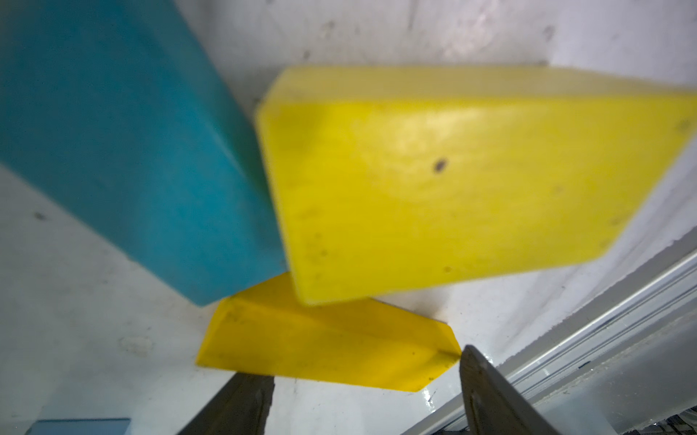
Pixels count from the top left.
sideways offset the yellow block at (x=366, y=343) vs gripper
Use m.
Right by 0.002 meters.
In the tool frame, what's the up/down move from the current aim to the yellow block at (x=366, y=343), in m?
Up by 0.018 meters.
